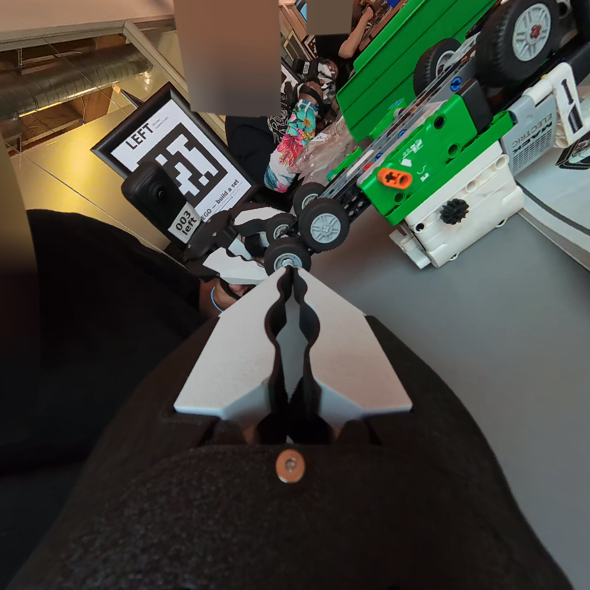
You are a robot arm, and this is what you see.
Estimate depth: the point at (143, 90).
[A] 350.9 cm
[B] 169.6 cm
A
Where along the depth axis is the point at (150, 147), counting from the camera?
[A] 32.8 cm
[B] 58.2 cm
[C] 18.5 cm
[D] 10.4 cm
B
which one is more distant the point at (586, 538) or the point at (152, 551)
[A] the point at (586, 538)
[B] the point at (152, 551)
A
